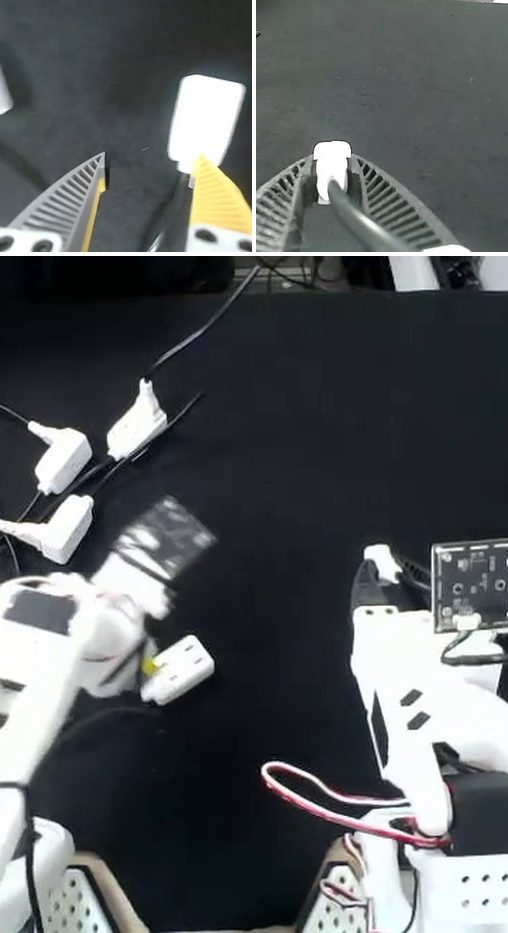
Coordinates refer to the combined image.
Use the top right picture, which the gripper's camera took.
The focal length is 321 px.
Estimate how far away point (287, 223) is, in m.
0.091
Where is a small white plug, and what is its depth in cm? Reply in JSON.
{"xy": [332, 168], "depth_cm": 12.2}
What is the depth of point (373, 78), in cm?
33.9
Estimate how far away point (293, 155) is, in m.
0.284
